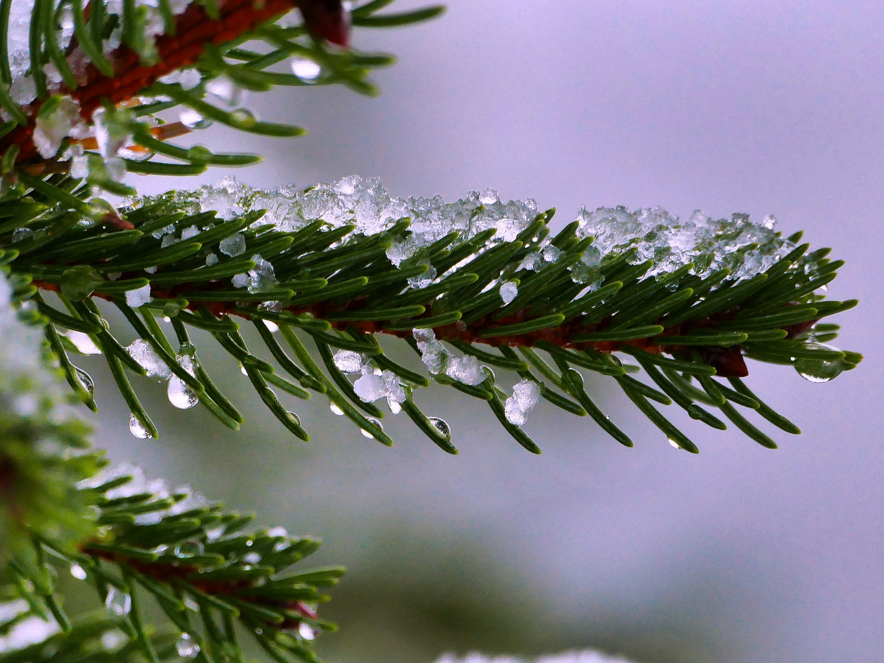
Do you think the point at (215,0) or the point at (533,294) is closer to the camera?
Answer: The point at (215,0)
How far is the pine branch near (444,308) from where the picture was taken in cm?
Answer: 13.1 centimetres
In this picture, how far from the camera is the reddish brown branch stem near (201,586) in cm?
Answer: 13.5 centimetres
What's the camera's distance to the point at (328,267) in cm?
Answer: 12.5 centimetres
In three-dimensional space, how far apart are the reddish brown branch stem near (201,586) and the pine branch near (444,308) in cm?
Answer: 4.9 centimetres
